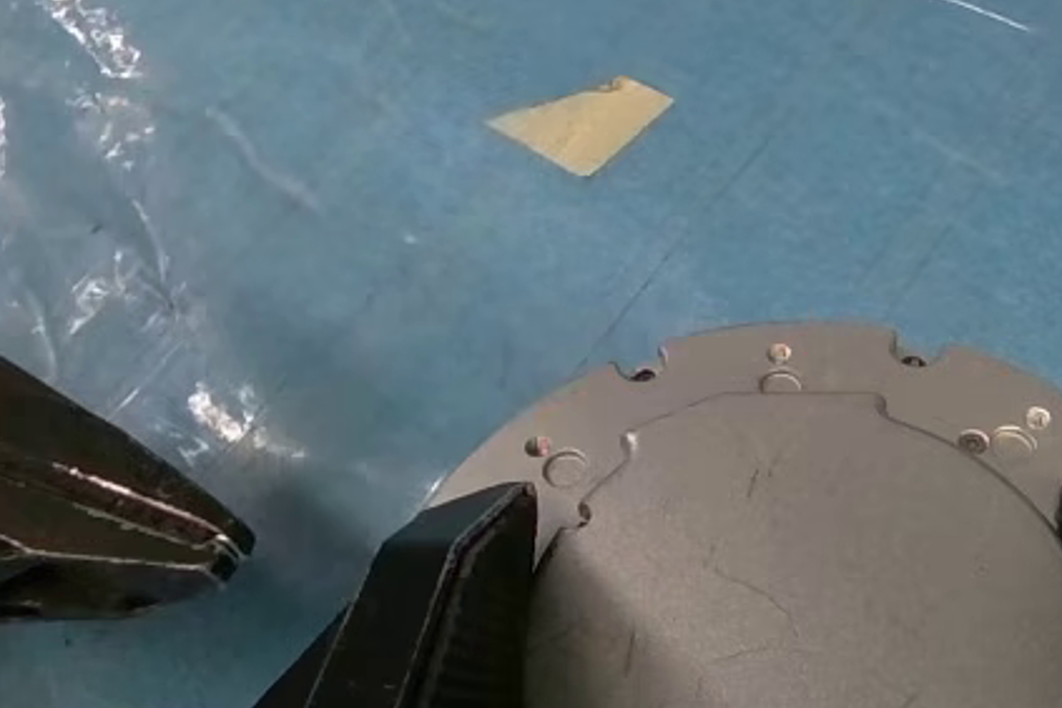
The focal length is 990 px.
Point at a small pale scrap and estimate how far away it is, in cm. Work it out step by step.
Pixel: (578, 129)
Opposite edges: (532, 149), (670, 105)
Size in pixels = √((670 − 532)² + (149 − 105)²) = 145 px
Physical size ≈ 2.9 cm
Distance from the camera = focal length × physical size ÷ size in pixels = 990 × 2.9 ÷ 145 = 19.8 cm
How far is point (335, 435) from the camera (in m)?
0.176
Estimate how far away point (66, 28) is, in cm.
24.5
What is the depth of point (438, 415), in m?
0.173
